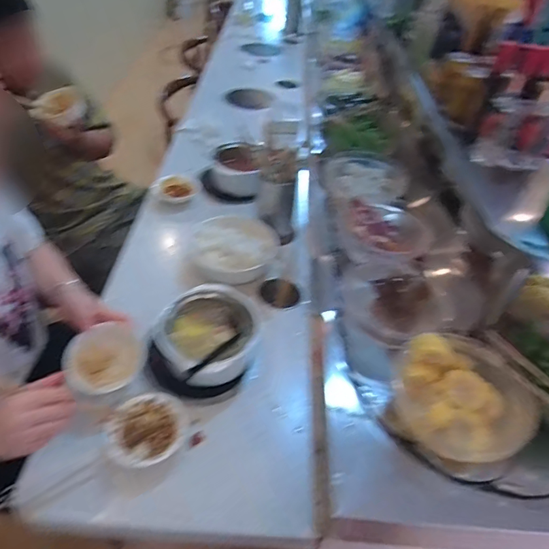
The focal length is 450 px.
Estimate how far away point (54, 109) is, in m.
1.084
